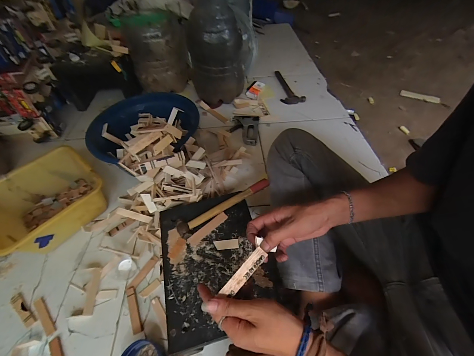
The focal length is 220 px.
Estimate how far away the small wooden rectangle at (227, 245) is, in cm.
46.9
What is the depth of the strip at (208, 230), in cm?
49.3
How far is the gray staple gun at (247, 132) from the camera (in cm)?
89.9
